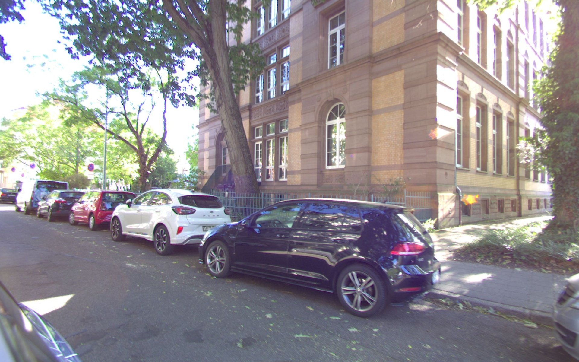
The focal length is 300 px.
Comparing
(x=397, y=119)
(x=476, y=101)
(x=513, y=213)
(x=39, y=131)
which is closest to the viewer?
(x=397, y=119)

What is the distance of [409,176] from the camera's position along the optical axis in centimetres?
1022

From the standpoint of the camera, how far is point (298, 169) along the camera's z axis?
1573 cm

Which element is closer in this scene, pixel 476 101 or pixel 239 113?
pixel 239 113

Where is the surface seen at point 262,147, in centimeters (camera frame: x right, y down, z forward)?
(-137, -193, 1851)

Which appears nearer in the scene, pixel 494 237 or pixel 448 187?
pixel 494 237

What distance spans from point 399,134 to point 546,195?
16.9 metres

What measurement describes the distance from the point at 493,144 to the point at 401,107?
6305 millimetres

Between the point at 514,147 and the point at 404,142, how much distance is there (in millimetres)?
10107

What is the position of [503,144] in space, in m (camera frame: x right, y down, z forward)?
(11.13, -1.78, 15.32)

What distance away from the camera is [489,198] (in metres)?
13.6

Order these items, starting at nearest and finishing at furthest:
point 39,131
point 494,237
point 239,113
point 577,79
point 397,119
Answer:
point 494,237, point 577,79, point 397,119, point 239,113, point 39,131

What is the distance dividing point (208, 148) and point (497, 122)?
1917 cm

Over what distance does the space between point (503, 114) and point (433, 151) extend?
820 cm

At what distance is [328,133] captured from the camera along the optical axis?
14.6 m

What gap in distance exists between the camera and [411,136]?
36.0 ft

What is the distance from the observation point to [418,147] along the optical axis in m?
10.8

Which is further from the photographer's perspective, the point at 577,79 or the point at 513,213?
the point at 513,213

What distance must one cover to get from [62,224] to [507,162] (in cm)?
2074

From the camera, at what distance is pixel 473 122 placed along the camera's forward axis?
12744 mm

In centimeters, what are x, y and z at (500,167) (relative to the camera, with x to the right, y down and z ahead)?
(1099, -63, 1534)

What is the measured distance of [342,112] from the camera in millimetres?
13934

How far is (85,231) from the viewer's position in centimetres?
988
